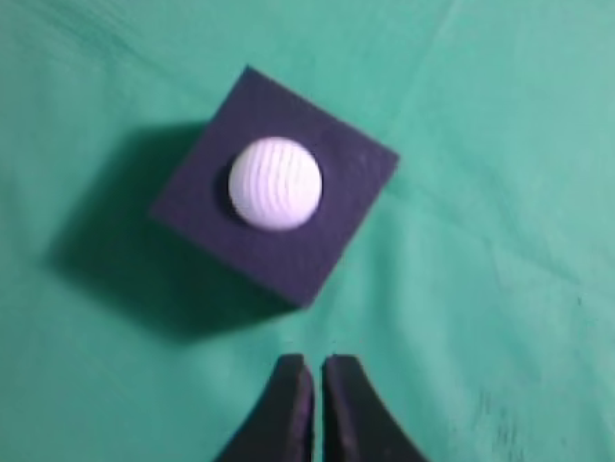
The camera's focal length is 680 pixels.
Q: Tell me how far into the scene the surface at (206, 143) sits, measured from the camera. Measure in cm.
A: 30.3
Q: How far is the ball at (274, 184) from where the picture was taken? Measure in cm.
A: 28.6
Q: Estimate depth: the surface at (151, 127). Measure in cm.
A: 39.1
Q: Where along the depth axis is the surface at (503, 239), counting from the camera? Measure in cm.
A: 37.2
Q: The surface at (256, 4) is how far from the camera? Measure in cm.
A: 39.5
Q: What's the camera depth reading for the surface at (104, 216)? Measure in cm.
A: 38.7
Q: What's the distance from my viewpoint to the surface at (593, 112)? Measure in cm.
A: 37.7
